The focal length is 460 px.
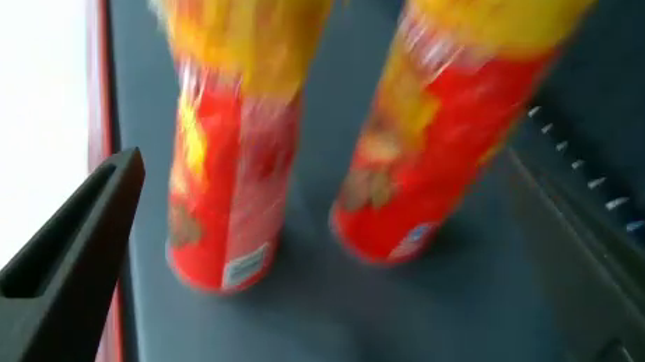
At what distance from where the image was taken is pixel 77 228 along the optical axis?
9.1 centimetres

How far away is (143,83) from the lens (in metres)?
0.379

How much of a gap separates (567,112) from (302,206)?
204 millimetres

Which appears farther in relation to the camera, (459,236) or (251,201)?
(459,236)

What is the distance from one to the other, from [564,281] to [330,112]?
1.041 ft

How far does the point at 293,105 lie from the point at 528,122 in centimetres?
26.3

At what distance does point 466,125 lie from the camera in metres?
0.204

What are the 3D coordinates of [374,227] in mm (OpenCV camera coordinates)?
(31, 28, 280)

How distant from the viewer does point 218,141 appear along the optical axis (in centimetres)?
16.9

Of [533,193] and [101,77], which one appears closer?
[533,193]

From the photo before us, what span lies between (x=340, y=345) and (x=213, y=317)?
0.079 meters

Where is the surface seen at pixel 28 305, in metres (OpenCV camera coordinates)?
(-0.049, 0.021, 0.071)

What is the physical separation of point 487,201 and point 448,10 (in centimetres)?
22.5

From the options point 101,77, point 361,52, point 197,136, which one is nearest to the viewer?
point 197,136

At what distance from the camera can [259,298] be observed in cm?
28.6

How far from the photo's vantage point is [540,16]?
16.6cm

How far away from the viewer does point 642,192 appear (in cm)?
30.5

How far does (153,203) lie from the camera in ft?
1.018

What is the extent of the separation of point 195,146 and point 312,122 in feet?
0.721

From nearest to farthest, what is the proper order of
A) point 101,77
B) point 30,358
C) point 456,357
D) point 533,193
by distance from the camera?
point 30,358, point 533,193, point 456,357, point 101,77

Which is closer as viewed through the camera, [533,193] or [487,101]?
[533,193]

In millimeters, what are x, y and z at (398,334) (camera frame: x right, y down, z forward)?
(47, 97, 291)

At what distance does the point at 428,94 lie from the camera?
20.1 cm
